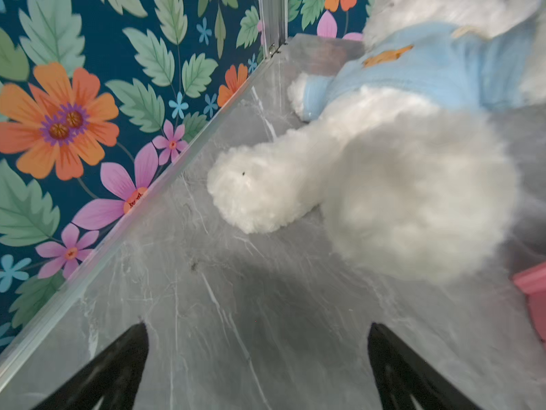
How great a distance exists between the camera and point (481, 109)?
0.16 meters

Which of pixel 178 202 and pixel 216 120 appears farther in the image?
pixel 216 120

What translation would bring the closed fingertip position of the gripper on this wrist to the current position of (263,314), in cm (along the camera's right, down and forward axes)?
(-0.3, 2.8, 7.9)

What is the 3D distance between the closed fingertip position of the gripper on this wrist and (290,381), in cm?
8.3

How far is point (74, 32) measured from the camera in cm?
19.5

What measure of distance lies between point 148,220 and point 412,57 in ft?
0.86

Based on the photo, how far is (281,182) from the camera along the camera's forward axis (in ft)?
0.55

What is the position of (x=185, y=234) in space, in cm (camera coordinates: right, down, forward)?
(-8.6, 2.7, 21.8)

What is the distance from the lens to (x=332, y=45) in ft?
1.32

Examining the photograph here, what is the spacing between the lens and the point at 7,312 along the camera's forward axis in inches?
8.09

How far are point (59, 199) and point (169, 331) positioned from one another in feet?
0.57

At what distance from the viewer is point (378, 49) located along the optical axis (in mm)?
194

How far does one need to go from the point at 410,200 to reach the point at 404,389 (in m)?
0.06

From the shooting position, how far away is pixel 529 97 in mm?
144

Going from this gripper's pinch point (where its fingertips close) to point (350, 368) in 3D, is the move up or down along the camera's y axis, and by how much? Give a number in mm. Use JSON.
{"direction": "down", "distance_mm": 51}

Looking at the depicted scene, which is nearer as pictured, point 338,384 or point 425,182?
point 425,182

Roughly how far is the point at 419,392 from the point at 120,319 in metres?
0.20

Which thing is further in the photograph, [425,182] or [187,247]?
[187,247]

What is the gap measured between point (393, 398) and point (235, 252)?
145 mm

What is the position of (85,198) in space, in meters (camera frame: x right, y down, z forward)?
(-0.206, -0.007, 0.241)

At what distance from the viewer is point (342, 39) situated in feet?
1.34

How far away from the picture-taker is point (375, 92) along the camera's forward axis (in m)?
0.17

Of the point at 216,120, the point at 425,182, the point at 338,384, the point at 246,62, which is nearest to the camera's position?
the point at 425,182

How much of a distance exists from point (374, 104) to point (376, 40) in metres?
0.10

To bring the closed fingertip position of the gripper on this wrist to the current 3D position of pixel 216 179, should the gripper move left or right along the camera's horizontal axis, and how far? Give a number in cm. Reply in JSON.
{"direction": "left", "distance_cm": 3.9}

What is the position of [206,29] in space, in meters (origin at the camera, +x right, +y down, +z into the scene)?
(-0.092, -0.228, 0.314)

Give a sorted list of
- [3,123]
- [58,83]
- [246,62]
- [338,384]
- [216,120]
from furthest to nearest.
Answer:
[246,62] > [216,120] > [58,83] > [3,123] > [338,384]
